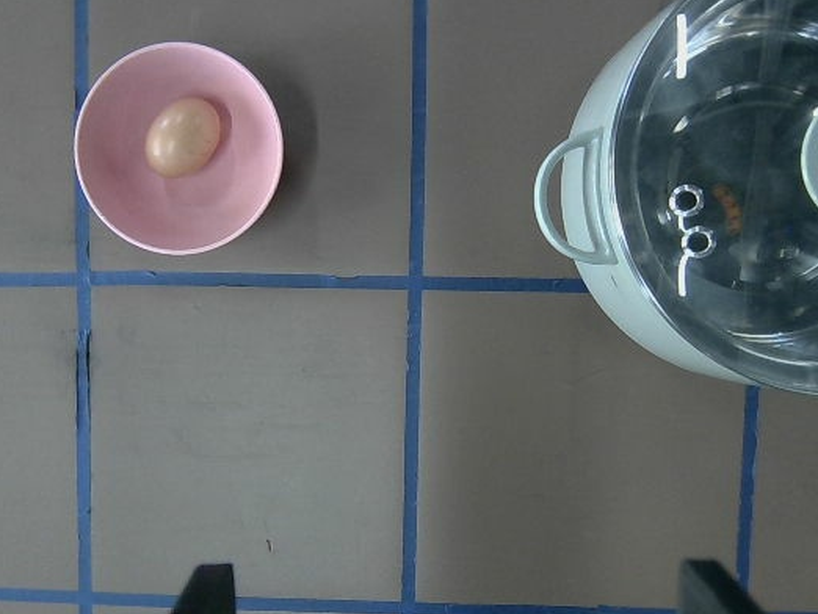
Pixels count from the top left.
- The egg is on the left or the right of the end effector? Format: JSON
- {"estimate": "left"}
- Advance the TCP 0.7m along its approach direction: would it remain short of the egg? Format: JSON
- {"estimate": false}
